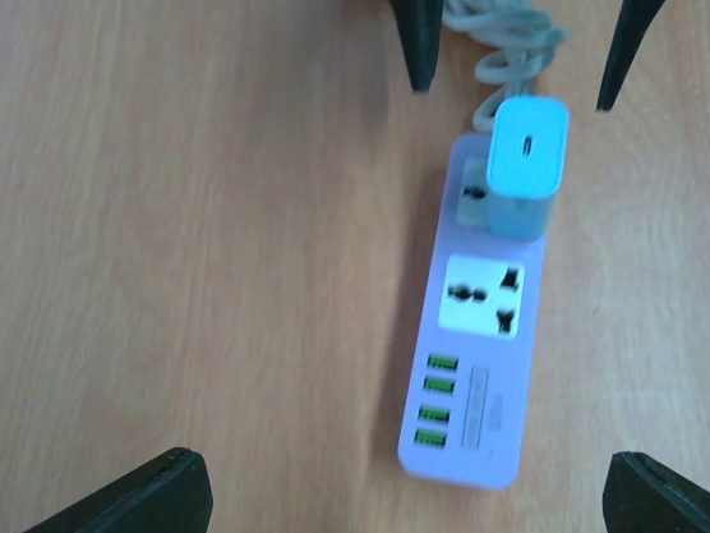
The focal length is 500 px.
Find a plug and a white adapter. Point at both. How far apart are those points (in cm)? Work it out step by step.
Plug: pixel (529, 139), depth ~ 18.9 cm
White adapter: pixel (466, 399), depth ~ 20.6 cm
Offset across the image ~ 10.4 cm
Depth offset = 20.6 - 18.9 = 1.7 cm
Total distance = sqrt(offset across the image**2 + depth offset**2) = sqrt(10.4**2 + 1.7**2) = 10.5 cm
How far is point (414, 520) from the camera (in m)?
0.221
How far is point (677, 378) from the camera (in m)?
0.232
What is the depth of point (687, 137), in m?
0.267
